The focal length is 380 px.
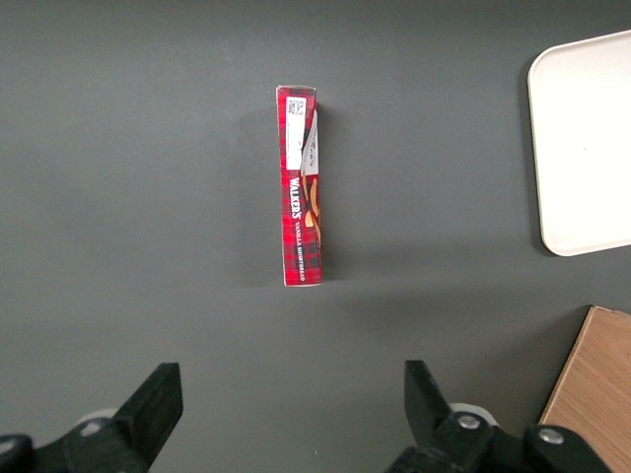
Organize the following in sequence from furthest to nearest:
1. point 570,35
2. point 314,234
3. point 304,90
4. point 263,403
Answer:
point 263,403
point 570,35
point 314,234
point 304,90

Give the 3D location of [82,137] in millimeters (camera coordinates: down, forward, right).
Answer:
(-135, 493, -307)

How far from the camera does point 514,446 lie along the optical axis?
0.099m

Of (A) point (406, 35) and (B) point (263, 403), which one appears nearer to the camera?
(A) point (406, 35)

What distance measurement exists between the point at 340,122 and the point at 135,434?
0.438 metres

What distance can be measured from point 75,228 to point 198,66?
0.274 metres

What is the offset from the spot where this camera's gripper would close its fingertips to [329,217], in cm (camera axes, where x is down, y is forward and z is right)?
(-8.5, 35.0, 2.7)

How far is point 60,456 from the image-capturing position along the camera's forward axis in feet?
0.321

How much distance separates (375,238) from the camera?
1.700 ft

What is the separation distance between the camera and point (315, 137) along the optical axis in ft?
1.498

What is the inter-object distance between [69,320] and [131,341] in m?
0.092

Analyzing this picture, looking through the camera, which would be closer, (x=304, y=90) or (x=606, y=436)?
(x=304, y=90)

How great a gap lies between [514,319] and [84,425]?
559mm

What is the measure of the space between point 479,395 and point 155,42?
656mm

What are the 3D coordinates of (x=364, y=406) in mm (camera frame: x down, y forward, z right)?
(246, 569, 69)

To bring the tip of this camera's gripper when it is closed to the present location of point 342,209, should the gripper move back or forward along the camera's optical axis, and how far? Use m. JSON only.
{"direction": "forward", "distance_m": 0.347}

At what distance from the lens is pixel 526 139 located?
49.1 cm

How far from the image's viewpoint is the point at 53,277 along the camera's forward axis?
53.1 cm

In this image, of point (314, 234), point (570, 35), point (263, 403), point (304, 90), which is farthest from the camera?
point (263, 403)

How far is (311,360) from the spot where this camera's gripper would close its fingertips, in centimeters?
40.9

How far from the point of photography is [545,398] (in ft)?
1.854

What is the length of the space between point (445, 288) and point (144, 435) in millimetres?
474

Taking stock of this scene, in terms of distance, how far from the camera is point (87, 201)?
0.510 meters

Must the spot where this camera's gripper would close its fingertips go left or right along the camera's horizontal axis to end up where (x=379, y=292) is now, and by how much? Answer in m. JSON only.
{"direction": "right", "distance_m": 0.097}

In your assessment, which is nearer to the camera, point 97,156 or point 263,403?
point 97,156

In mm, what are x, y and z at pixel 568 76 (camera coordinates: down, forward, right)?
(-206, 473, 311)

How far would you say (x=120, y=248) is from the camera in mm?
523
